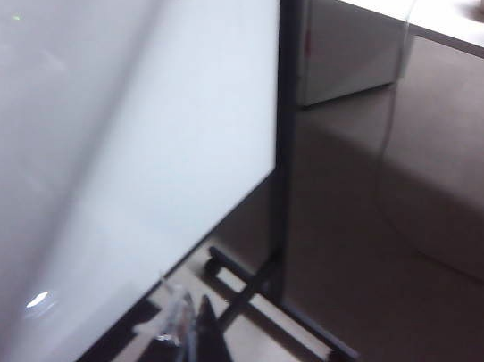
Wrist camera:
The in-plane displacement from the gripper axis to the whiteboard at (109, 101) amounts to 11.1 centimetres to the left and 6.8 centimetres down.
